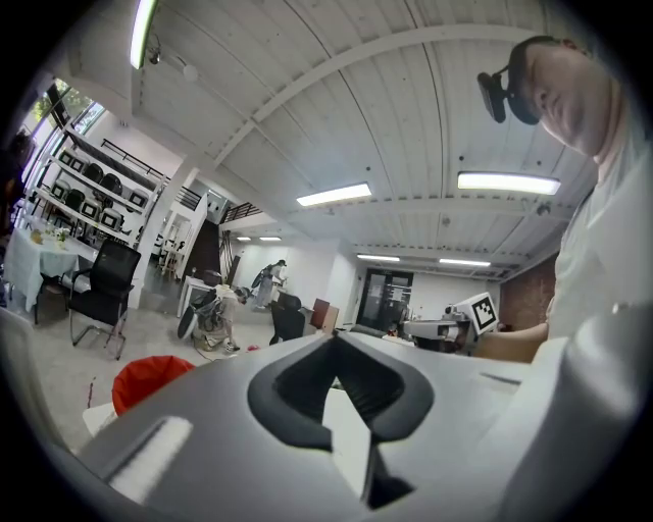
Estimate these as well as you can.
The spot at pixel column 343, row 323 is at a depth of 16.7ft.
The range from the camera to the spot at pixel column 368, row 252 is 15.0ft.
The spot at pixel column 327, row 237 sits 15.0ft from the camera.
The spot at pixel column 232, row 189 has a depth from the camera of 8.9ft.
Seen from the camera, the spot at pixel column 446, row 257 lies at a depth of 11.0ft.
